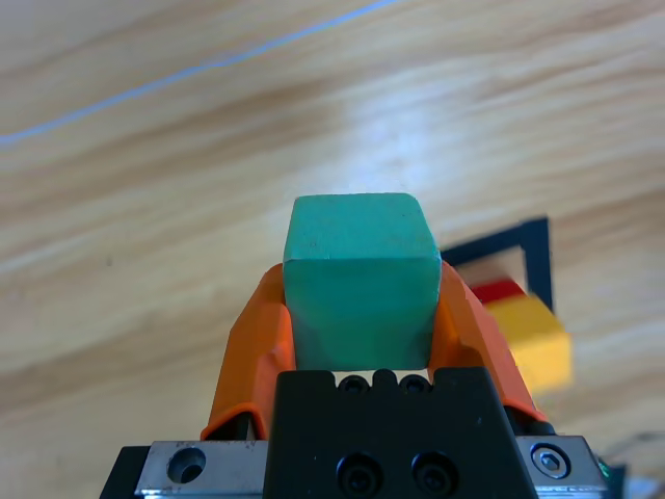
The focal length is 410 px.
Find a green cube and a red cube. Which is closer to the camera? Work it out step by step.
Green cube: pixel (358, 278), depth ≈ 10.9 cm
Red cube: pixel (497, 290), depth ≈ 28.4 cm
Comparison: 10.9 < 28.4
Closer: green cube
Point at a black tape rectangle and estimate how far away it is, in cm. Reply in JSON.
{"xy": [514, 240], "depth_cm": 28.0}
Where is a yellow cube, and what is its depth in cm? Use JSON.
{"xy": [532, 342], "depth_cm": 22.3}
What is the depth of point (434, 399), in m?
0.074
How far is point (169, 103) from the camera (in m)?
0.225
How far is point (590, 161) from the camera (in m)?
0.258
